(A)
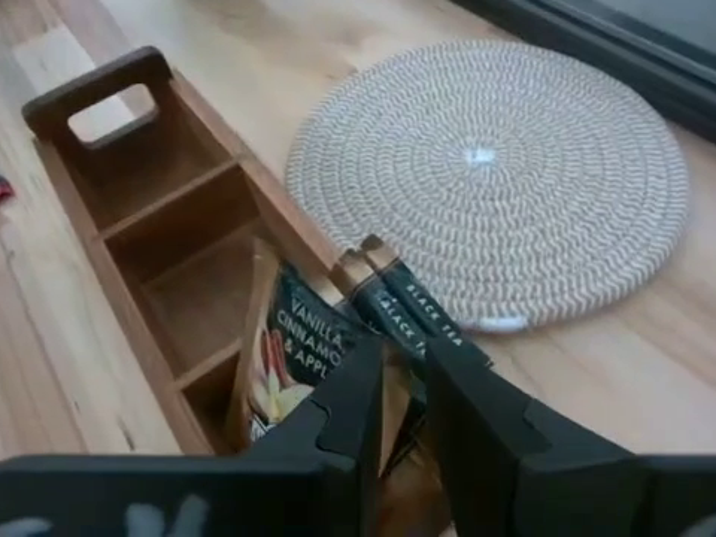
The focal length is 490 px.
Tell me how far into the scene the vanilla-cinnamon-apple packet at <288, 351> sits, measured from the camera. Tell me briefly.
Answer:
It's about 5.4 inches away.
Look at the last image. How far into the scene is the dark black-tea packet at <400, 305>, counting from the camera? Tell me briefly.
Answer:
I'd say 5.6 inches.
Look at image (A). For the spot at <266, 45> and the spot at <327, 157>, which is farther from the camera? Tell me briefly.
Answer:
The spot at <266, 45> is deeper.
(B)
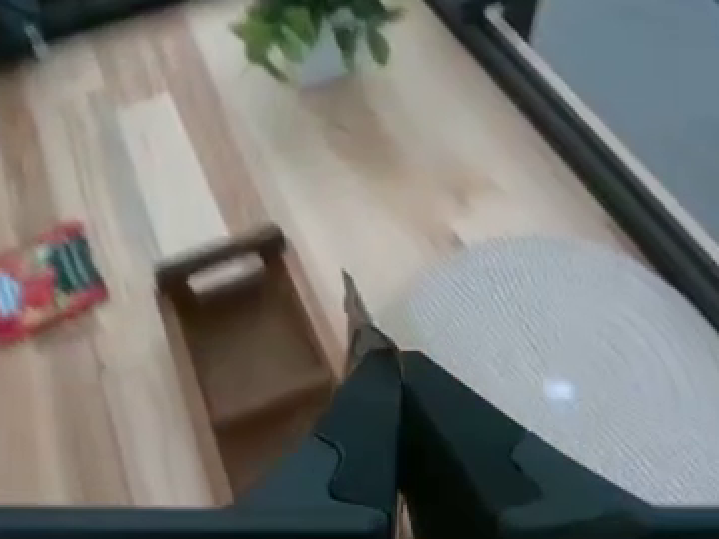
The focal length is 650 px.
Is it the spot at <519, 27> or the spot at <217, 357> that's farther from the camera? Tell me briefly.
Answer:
The spot at <519, 27> is the farther one.
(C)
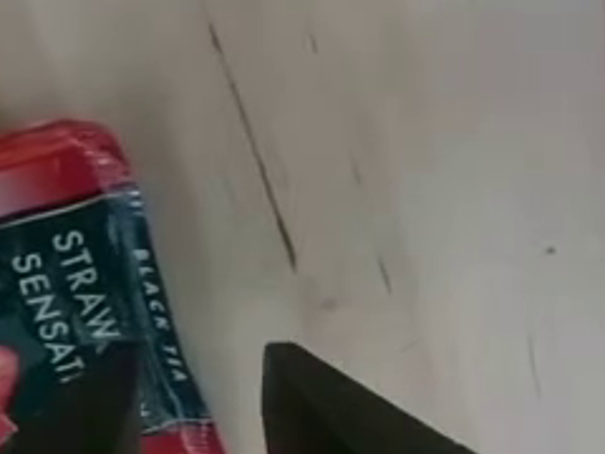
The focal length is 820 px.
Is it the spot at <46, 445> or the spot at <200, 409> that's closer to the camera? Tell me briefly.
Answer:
The spot at <46, 445> is closer.
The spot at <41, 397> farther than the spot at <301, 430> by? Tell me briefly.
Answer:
1.1 inches more distance.
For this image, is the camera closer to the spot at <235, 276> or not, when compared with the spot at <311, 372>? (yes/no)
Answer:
No
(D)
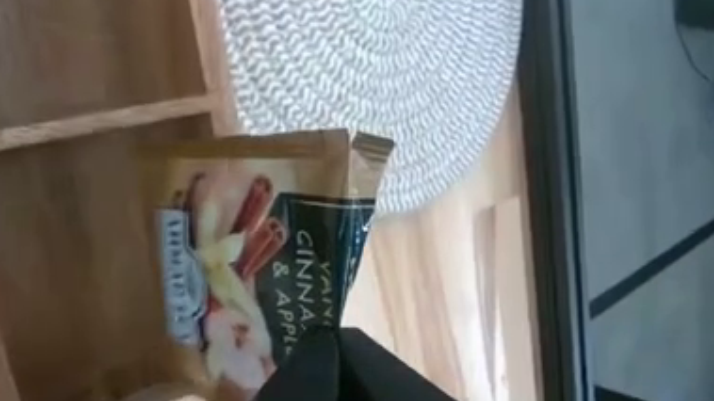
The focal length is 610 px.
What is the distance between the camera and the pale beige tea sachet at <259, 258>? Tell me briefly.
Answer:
Approximately 4.7 inches.
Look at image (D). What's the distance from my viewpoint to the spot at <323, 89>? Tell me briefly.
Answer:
Estimated at 9.2 inches.
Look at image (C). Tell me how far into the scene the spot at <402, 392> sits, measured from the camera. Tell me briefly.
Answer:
Looks like 5.3 inches.
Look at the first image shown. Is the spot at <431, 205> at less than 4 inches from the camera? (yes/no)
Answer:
No
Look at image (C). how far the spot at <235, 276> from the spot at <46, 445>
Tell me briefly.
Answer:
About 2.0 inches, straight-line.
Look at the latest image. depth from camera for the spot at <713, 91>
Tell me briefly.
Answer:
Its depth is about 109.1 inches.
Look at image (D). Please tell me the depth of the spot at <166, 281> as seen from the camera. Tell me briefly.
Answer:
5.6 inches.
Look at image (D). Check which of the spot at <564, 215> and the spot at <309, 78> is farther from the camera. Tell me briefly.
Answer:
The spot at <564, 215> is the farther one.
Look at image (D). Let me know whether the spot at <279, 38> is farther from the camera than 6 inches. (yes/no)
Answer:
Yes
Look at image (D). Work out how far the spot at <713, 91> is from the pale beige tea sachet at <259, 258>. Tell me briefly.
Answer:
Close to 120.7 inches.
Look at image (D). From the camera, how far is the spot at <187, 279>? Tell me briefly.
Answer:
5.4 inches from the camera.
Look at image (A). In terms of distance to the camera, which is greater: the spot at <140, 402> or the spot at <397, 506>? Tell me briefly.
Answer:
The more distant is the spot at <140, 402>.
